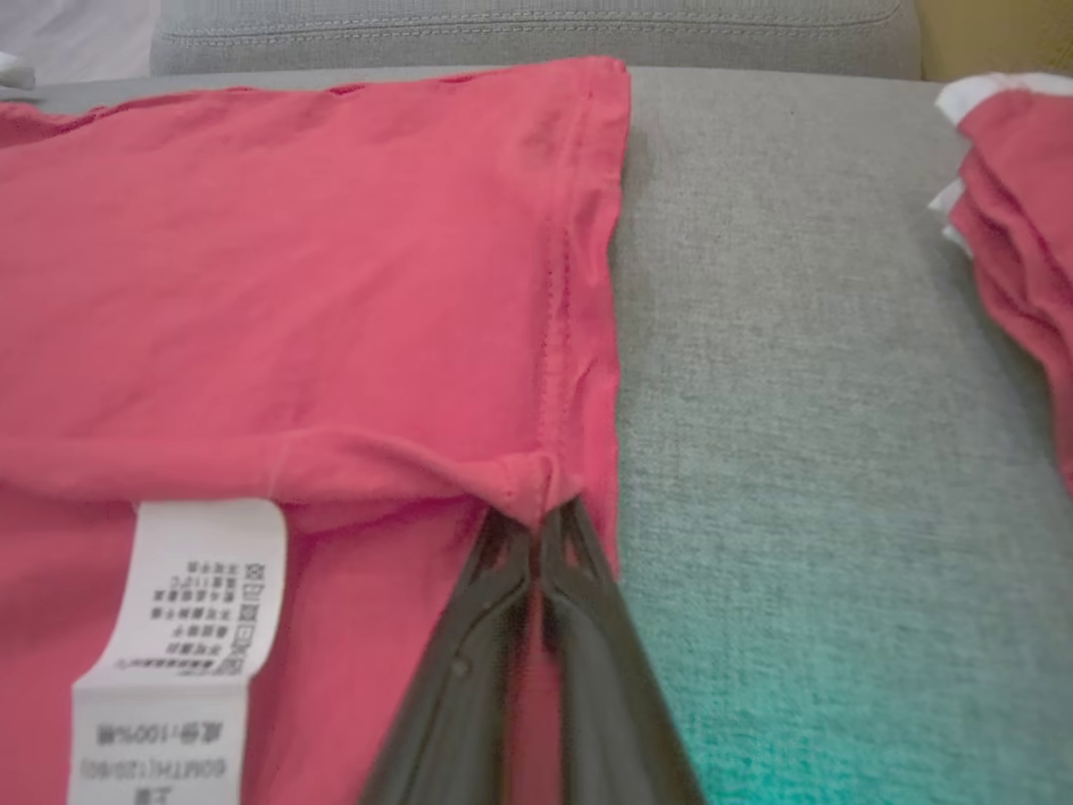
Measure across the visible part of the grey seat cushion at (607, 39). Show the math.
Real span ≈ 50.6 cm
Edge pixels: (154, 39), (917, 39)
Span in the image = 917 - 154 = 763 px
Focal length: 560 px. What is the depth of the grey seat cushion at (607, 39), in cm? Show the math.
Distance from the camera = focal length * real span / span in the image = 560 * 50.6 / 763 = 37.1 cm
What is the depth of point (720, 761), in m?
0.085
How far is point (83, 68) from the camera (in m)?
1.099
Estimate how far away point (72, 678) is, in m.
0.089
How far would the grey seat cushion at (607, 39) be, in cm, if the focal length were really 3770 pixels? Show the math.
Distance from the camera = focal length * real span / span in the image = 3770 * 50.6 / 763 = 250.0 cm
